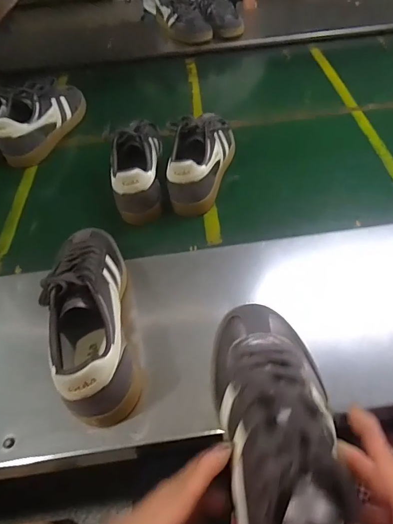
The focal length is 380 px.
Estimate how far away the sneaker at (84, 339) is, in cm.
46.2
